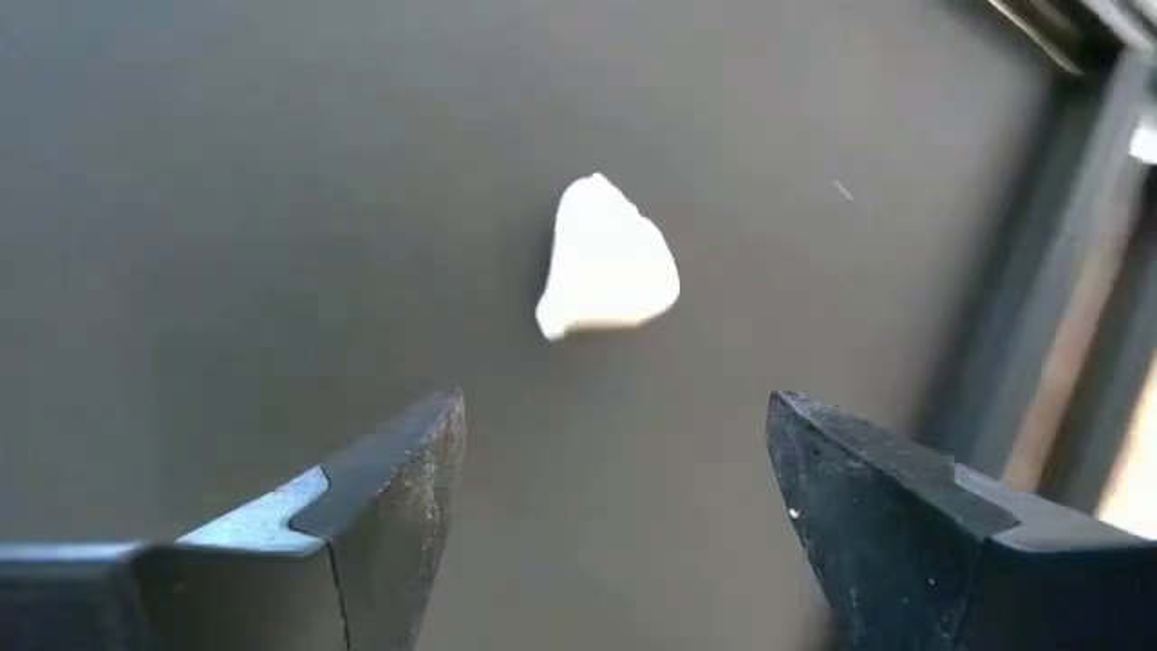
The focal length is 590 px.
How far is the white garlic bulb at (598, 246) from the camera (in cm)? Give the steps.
Real size ~ 4.1 cm
Edge pixels: (587, 177), (612, 327)
Apparent size = sqrt((612 - 587)**2 + (327 - 177)**2) = 152 px
Depth = focal length * real size / apparent size = 590 * 4.1 / 152 = 15.9 cm
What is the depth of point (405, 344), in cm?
15.1
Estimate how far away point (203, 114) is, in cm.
13.1
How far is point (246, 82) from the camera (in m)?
0.13
